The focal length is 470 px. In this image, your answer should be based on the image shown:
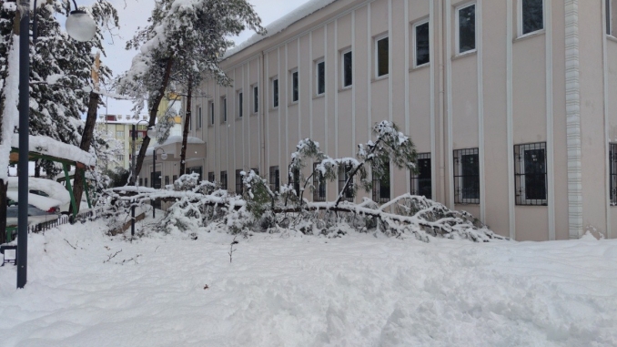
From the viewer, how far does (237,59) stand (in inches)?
795

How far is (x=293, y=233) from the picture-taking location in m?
10.5

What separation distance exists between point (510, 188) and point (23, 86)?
898 cm

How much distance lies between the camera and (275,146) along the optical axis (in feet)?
58.8

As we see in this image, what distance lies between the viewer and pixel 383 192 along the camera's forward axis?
13.1 metres

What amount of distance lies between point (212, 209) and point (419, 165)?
17.5 ft

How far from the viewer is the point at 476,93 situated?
10.8 m

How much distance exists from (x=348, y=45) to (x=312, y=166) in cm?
406

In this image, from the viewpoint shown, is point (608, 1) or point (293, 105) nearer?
point (608, 1)

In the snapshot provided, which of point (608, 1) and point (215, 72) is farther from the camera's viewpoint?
point (215, 72)

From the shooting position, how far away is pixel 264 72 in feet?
61.4

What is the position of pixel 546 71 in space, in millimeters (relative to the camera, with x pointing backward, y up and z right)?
(-9627, 2068, 4824)

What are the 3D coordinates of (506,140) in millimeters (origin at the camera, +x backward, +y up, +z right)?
(-10204, 705, 4254)

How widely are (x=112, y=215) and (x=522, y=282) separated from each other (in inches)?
396

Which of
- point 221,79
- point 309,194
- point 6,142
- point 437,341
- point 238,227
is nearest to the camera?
point 437,341

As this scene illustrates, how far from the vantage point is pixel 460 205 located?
436 inches

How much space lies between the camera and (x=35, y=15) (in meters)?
6.31

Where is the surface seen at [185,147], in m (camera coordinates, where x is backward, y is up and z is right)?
(-19.99, 1.12, -5.23)

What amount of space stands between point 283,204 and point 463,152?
14.5 ft

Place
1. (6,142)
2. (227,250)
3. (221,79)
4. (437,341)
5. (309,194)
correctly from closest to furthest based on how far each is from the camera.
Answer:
(437,341), (6,142), (227,250), (309,194), (221,79)

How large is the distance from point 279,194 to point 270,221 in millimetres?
715

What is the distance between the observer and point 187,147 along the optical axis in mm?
22878
